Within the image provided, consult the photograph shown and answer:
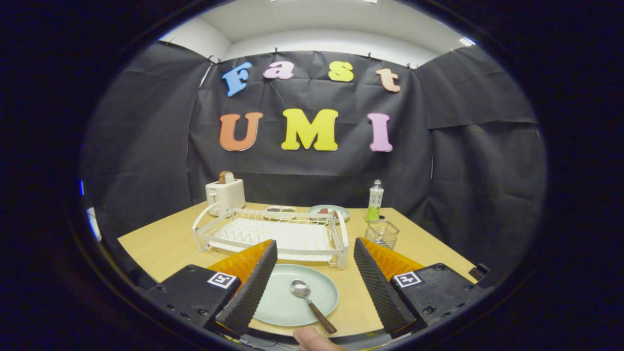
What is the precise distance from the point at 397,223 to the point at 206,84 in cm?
169.5

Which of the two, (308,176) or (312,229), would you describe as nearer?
(312,229)

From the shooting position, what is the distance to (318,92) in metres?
0.901

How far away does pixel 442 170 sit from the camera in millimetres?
801

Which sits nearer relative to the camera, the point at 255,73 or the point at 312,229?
the point at 312,229

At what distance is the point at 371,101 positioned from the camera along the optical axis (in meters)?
0.905

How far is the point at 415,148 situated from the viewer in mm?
918

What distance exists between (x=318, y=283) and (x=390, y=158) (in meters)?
0.929

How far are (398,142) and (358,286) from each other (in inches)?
39.05

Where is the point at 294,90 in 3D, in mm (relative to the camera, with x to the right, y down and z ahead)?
(-147, -684, 891)

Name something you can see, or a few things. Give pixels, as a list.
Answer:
- white wire dish rack (273, 234)
- round pale-green plate (282, 304)
- pale wooden bench (161, 246)

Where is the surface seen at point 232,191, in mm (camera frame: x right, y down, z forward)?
(-375, 61, 628)

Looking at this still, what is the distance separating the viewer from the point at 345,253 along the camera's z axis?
12.58 inches

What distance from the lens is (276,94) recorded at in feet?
2.908

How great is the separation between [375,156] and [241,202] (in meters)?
0.838

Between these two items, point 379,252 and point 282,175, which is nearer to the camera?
point 379,252

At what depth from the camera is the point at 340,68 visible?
34.76 inches

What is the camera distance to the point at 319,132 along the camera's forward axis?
92.7 centimetres
